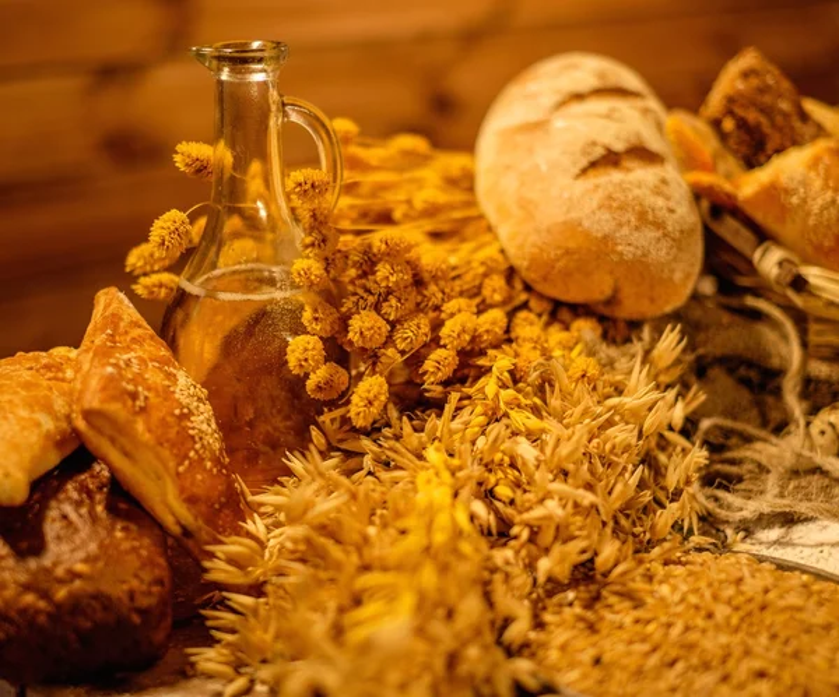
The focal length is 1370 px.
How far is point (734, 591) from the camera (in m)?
0.638
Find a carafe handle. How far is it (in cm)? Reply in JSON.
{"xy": [320, 138], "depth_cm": 72.4}
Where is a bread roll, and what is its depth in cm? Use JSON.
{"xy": [587, 187], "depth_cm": 76.2}
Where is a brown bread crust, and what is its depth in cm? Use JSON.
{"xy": [757, 109], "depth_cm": 88.6}
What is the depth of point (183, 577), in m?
0.678
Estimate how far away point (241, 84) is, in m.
0.692
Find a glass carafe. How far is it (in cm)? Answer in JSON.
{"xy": [251, 264], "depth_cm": 71.5}
